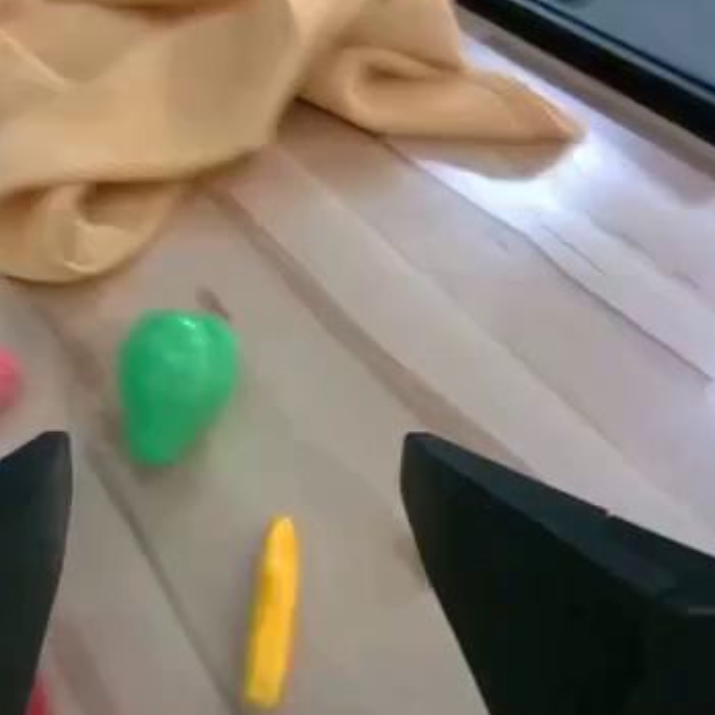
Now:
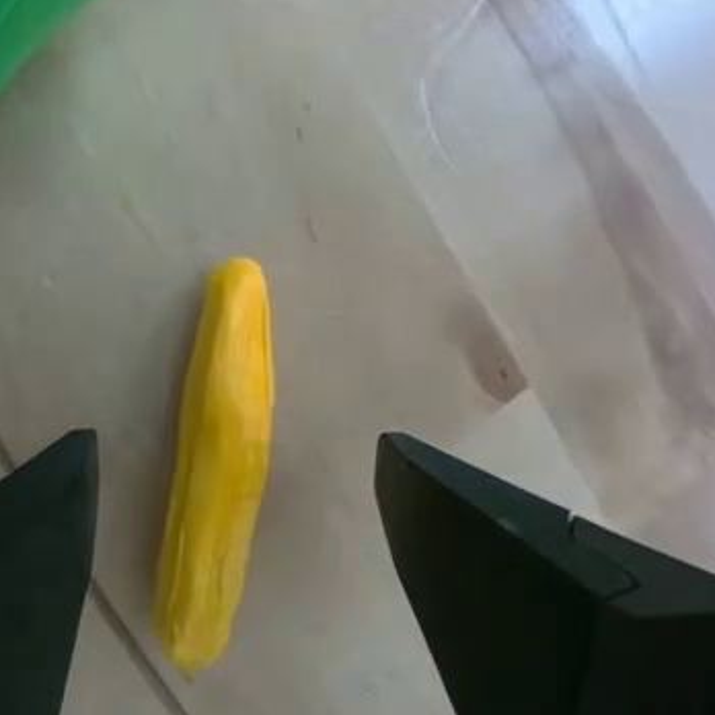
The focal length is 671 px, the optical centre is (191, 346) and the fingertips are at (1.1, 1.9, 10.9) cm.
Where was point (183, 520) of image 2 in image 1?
[252, 627]
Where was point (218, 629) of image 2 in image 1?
[273, 683]
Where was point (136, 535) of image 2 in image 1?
[234, 644]
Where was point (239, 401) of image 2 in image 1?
[278, 568]
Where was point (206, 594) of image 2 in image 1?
[264, 662]
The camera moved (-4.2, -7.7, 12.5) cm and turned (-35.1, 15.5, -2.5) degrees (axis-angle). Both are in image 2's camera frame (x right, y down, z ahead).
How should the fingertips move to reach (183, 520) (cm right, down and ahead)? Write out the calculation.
Same point in image 1: (252, 627)
Lens distortion: small
Without the rotation = (252, 627) rotated by (35.1, -15.5, 2.5) degrees = (62, 195)
Parallax in y = 195 - 520 = -325 px
Pixels from centre = 195 - 346 = -151 px
Depth = (focal length × move down - pixels from centre × move ahead) / parallax = (671 × (-7.7) - (-151) × 12.5) / (-325) = (-5166.7 - (-1887.5)) / (-325) = -3279.2 / (-325) = 10.1 cm
Right of the camera = (x - centre x) × depth / focal length = (183 - 191) × 10.1 / 671 = -0.1 cm
Down from the camera = (y - centre y) × depth / focal length = (520 - 346) × 10.1 / 671 = 2.6 cm
From the fingertips = (right, down, depth) - fingertips = (-0.1, 2.6, 10.1) - (1.1, 1.9, 10.9) = (-1.2, 0.7, -0.8) cm
Between the fingers? yes
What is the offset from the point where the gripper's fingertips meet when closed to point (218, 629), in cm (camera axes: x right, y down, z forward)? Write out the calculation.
Same point in image 1: (273, 683)
Lens distortion: small
Without the rotation = (273, 683) rotated by (35.1, -15.5, 2.5) degrees = (81, 244)
Parallax in y = 244 - 629 = -385 px
Pixels from centre = 244 - 346 = -102 px
Depth = (focal length × move down - pixels from centre × move ahead) / parallax = (671 × (-7.7) - (-102) × 12.5) / (-385) = (-5166.7 - (-1275)) / (-385) = -3891.7 / (-385) = 10.1 cm
Right of the camera = (x - centre x) × depth / focal length = (218 - 191) × 10.1 / 671 = 0.4 cm
Down from the camera = (y - centre y) × depth / focal length = (629 - 346) × 10.1 / 671 = 4.3 cm
From the fingertips = (right, down, depth) - fingertips = (0.4, 4.3, 10.1) - (1.1, 1.9, 10.9) = (-0.7, 2.4, -0.8) cm
Between the fingers? no
